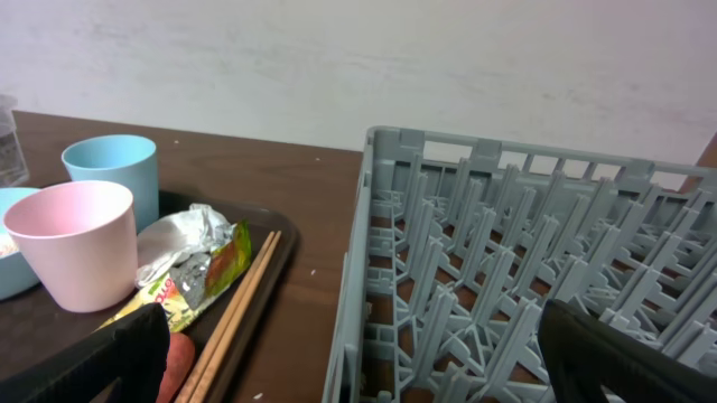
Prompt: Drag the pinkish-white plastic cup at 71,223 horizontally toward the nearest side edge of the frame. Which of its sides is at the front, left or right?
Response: left

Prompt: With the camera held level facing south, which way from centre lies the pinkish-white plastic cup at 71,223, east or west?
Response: east

